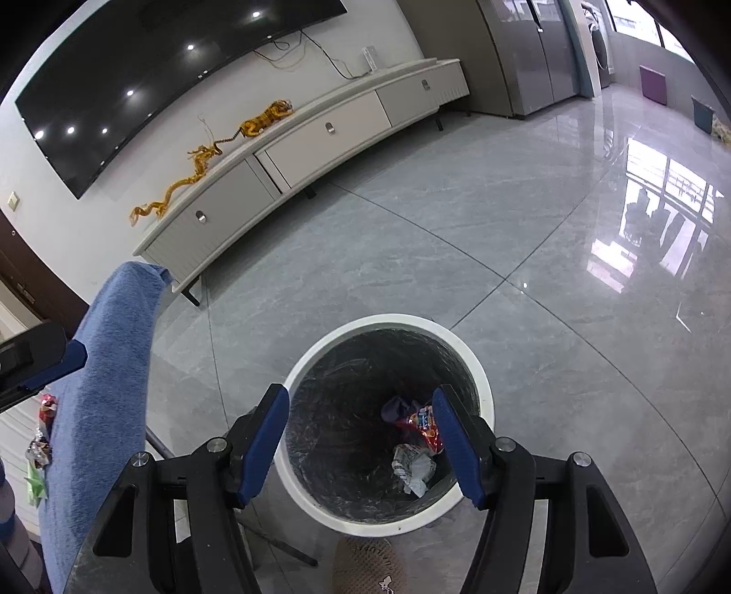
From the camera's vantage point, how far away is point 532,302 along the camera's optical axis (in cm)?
51.4

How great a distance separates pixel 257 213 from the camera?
1.002m

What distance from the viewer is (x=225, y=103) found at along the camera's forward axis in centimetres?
84.6

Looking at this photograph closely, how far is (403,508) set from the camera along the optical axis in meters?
0.238

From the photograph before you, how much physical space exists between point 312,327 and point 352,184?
720 millimetres

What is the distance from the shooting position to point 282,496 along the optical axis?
486mm

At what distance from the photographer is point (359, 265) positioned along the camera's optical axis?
2.589 feet

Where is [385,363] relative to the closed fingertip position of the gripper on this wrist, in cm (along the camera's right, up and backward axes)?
(3.3, -2.8, -24.6)

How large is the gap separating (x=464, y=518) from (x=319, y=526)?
0.882 ft

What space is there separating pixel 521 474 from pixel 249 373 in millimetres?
760

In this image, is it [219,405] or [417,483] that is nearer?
[417,483]

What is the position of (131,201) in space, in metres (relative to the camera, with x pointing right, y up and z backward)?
(-1.030, 0.514, -0.871)

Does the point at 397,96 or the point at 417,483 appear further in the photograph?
the point at 397,96

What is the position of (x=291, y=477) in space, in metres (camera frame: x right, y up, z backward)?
(-0.072, -0.168, -0.253)

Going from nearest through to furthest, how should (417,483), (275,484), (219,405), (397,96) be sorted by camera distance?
(417,483) → (275,484) → (219,405) → (397,96)

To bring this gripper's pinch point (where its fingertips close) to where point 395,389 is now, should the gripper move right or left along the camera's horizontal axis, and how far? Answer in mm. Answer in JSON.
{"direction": "right", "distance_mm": 51}

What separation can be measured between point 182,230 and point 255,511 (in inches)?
37.81

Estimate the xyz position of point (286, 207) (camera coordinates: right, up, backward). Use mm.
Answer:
(-354, 515, -1240)

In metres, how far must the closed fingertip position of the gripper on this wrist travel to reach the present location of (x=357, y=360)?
0.238

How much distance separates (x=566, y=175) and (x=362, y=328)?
0.922 meters

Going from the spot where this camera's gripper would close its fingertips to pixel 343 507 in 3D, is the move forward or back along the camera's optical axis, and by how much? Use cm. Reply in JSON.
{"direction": "forward", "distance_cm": 10.6}

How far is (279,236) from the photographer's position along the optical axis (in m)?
1.101

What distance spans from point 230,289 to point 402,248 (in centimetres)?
69.3

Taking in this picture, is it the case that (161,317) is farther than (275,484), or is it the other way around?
(161,317)

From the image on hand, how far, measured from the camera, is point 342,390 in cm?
37.9

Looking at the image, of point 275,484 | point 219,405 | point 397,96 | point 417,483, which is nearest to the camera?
point 417,483

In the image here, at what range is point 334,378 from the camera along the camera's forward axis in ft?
1.191
